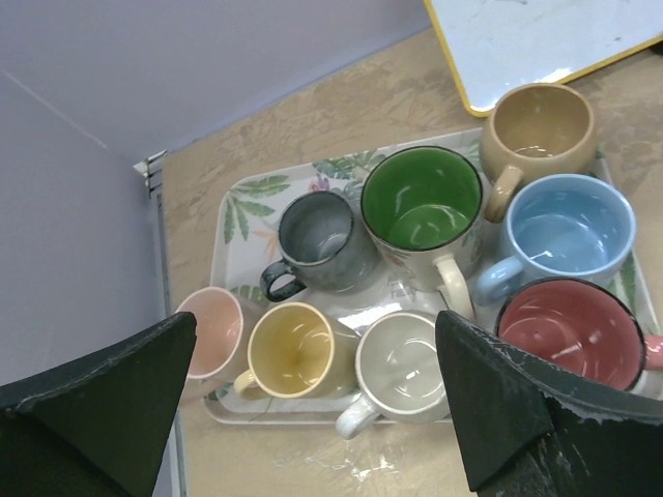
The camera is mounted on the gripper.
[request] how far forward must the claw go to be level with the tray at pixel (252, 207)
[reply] About 0.327 meters
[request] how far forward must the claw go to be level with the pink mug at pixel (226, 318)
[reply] About 0.156 meters
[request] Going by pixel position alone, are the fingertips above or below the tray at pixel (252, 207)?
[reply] Below
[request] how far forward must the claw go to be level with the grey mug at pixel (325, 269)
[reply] About 0.160 meters
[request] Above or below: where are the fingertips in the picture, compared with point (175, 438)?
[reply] Above
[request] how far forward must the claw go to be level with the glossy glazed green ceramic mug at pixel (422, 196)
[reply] About 0.233 meters
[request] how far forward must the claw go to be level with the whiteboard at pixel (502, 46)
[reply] About 0.378 meters
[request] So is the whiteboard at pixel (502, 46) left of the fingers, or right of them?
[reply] Right
